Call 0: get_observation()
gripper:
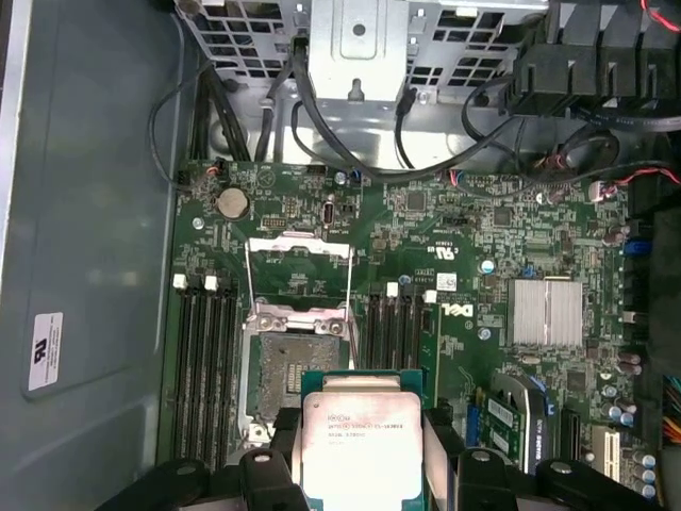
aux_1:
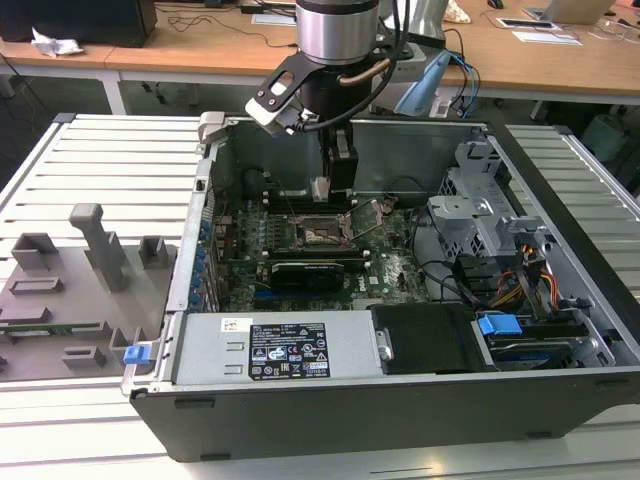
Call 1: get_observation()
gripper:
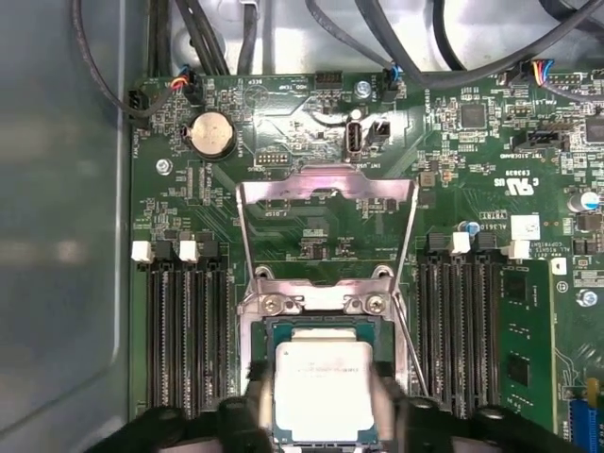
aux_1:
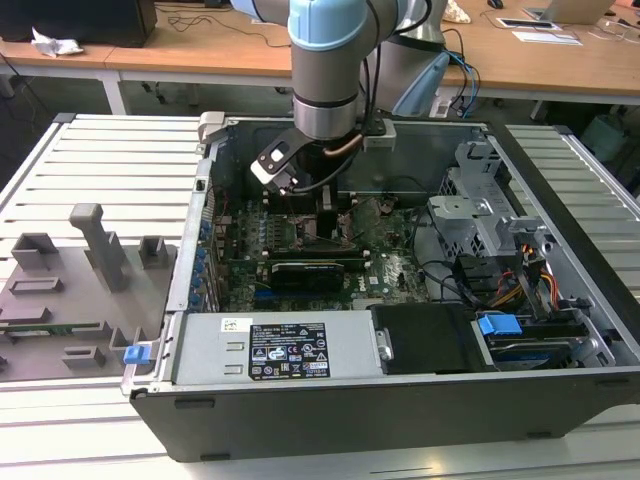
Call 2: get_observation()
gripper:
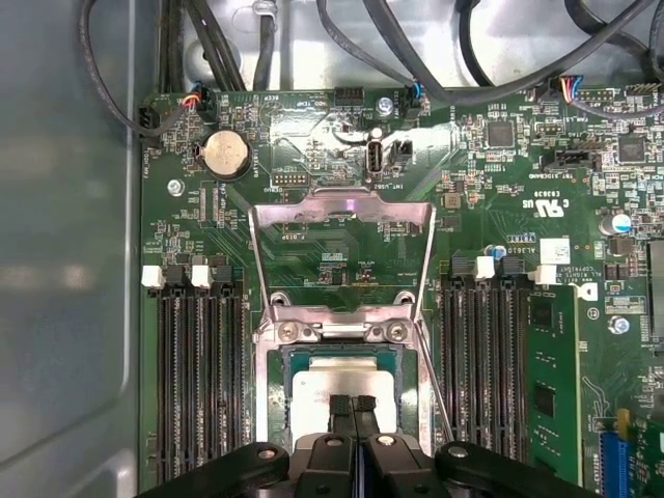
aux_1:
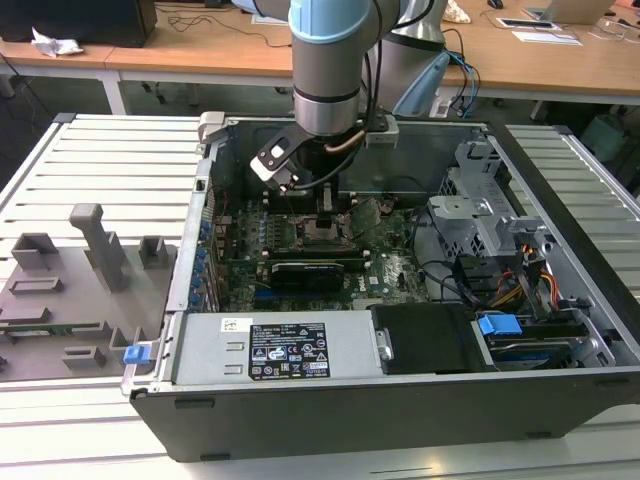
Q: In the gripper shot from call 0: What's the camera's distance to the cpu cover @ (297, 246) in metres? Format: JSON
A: {"result_m": 0.273}
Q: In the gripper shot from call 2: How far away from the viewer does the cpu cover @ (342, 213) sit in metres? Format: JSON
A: {"result_m": 0.182}
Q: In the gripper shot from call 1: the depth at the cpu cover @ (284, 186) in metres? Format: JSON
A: {"result_m": 0.169}
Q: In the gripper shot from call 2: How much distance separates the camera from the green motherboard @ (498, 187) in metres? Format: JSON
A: {"result_m": 0.182}
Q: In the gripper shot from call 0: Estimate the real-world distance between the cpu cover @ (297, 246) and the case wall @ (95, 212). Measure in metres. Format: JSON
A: {"result_m": 0.117}
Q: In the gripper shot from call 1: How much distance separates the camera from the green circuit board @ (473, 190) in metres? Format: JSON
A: {"result_m": 0.173}
